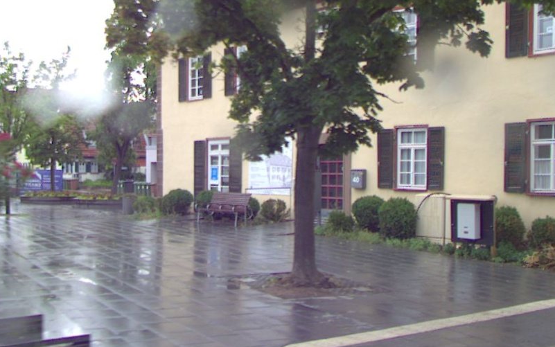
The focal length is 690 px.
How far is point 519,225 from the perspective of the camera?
609 inches

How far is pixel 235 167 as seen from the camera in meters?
23.1

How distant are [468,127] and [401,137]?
1903 mm

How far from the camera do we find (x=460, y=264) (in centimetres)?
1535

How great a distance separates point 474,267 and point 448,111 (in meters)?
4.07

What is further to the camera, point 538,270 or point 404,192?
point 404,192

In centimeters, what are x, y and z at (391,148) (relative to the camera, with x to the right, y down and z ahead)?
(288, -61, 1865)

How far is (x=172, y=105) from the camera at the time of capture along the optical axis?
2583cm

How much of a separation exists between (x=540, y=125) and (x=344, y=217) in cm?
480

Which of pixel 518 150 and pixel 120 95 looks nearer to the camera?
pixel 518 150

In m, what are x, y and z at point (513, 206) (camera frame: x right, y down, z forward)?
(4.96, 0.70, 15.75)

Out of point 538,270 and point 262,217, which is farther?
point 262,217

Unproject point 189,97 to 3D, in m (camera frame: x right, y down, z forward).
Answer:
(-3.23, -2.69, 25.07)

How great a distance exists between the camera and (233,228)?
1839 cm

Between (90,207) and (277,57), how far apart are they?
2454cm

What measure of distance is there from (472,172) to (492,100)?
194 cm

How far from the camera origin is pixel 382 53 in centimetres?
992

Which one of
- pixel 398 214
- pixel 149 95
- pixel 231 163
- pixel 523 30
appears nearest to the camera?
pixel 523 30

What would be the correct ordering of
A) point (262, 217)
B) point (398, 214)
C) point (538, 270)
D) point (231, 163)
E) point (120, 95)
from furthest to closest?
point (120, 95), point (231, 163), point (262, 217), point (398, 214), point (538, 270)

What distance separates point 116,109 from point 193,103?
32.5ft

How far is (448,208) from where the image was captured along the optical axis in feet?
55.8

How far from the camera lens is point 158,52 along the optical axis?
10434 millimetres

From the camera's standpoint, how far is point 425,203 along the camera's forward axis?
57.1 ft
